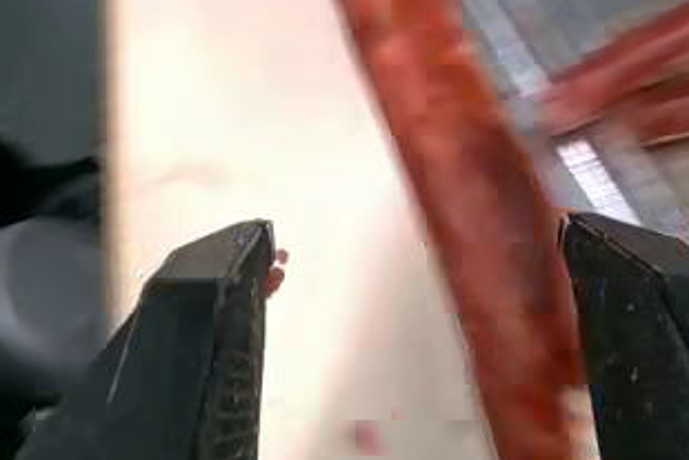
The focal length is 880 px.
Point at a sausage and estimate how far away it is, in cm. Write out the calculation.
Location: (487, 214)
Opposite edges: (432, 245), (550, 203)
Size in pixels = √((550 - 432)² + (245 - 203)²) = 125 px
Actual size ≈ 1.6 cm
Depth = focal length × actual size / size in pixels = 880 × 1.6 / 125 = 11.3 cm
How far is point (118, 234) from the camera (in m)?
0.283
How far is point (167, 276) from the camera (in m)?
0.079
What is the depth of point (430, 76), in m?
0.136
